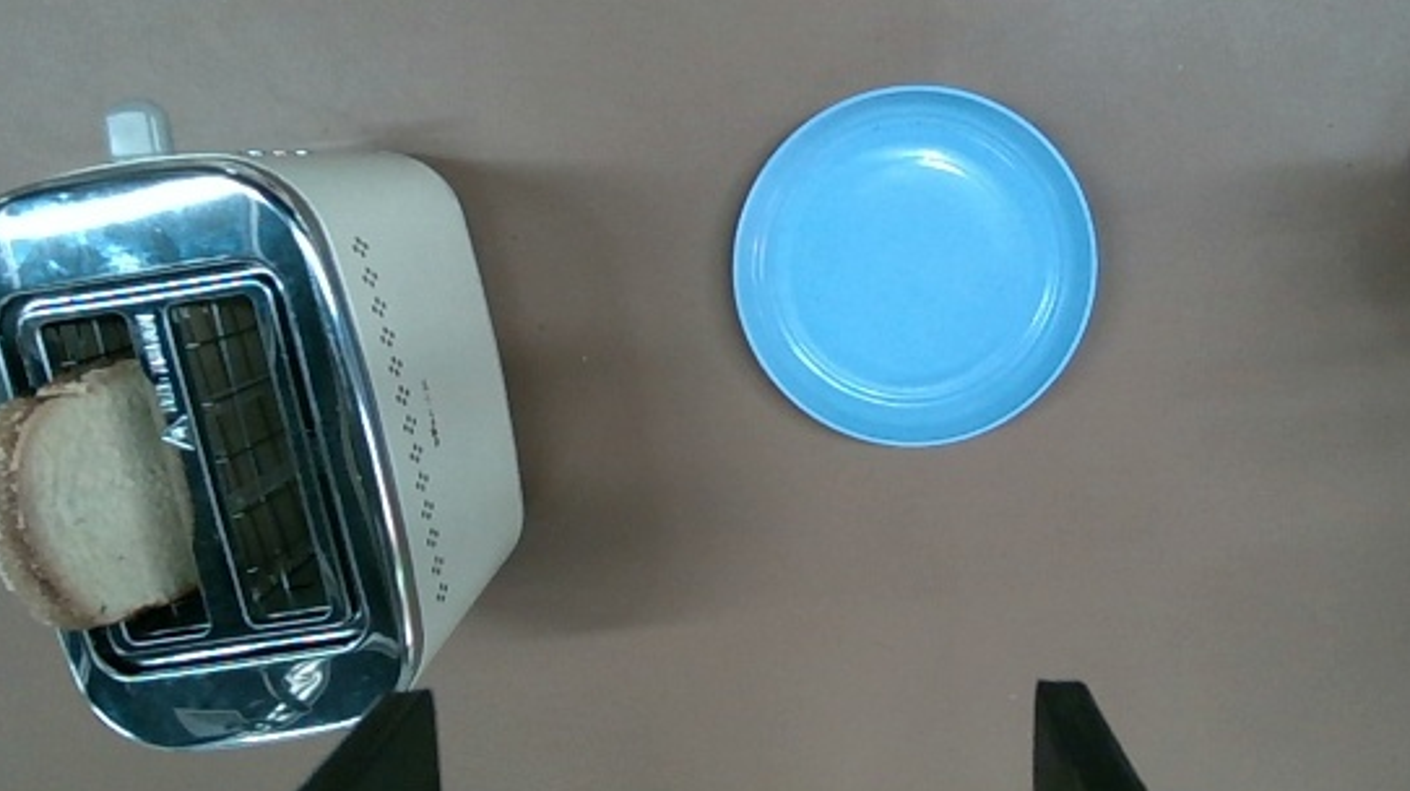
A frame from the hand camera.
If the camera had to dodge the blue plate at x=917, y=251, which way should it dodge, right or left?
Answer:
left
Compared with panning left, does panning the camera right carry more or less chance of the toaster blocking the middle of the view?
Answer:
less
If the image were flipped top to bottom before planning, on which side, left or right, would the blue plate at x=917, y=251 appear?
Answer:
right
